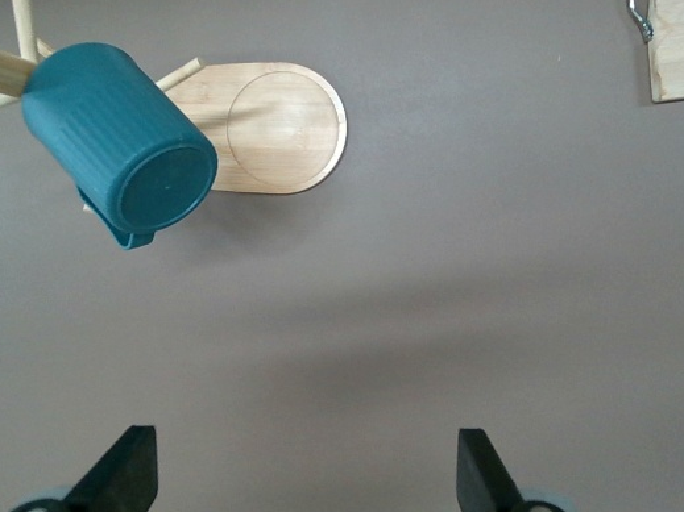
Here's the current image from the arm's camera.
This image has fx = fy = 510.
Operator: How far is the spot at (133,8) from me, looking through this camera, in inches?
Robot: Looks like 21.2 in.
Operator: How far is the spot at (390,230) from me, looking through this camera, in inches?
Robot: Looks like 21.6 in.
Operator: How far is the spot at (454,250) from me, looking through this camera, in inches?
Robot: Looks like 21.5 in.
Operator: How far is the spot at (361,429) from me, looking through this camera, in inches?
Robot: Looks like 22.7 in.
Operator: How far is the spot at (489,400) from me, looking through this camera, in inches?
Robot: Looks like 22.1 in.
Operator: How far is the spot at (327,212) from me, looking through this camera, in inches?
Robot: Looks like 21.7 in.
